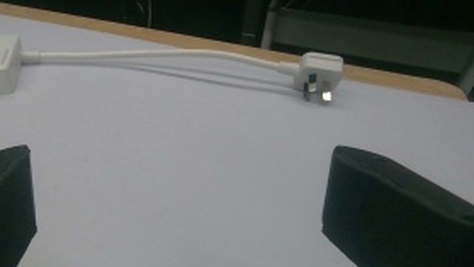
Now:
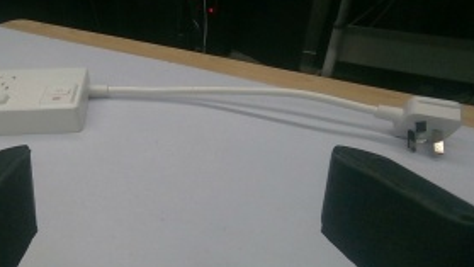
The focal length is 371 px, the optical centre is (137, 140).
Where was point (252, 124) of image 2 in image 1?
[173, 83]
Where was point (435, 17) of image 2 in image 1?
[356, 1]
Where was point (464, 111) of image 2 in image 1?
[354, 70]
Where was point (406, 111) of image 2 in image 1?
[301, 65]
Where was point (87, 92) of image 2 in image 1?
[19, 57]
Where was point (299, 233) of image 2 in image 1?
[205, 166]
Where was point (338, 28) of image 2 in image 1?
[273, 10]
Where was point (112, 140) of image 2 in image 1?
[43, 99]
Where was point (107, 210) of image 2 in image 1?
[34, 156]
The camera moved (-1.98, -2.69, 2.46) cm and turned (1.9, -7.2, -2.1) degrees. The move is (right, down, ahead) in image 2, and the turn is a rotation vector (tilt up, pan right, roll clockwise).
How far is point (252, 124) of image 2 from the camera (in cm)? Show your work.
Same point in image 1: (173, 83)
Lens distortion: small
Corrected for the turn = (173, 83) rotated by (-1.9, 7.2, 2.1) degrees = (223, 97)
Parallax in x = 223 − 252 = -29 px
Pixels from centre = 223 − 137 = 86 px
Depth = (focal length × move right − pixels from centre × move ahead) / parallax = (371 × (-1.98) − 86 × 2.46) / (-29) = (-734.58 − 211.56) / (-29) = -946.14 / (-29) = 32.6 cm
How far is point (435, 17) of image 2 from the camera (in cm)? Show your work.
Same point in image 1: (356, 1)
Lens distortion: small
Corrected for the turn = (356, 1) rotated by (-1.9, 7.2, 2.1) degrees = (426, 13)
Parallax in x = 426 − 435 = -9 px, too small to triangulate
Estimated depth ≈ 157.2 cm
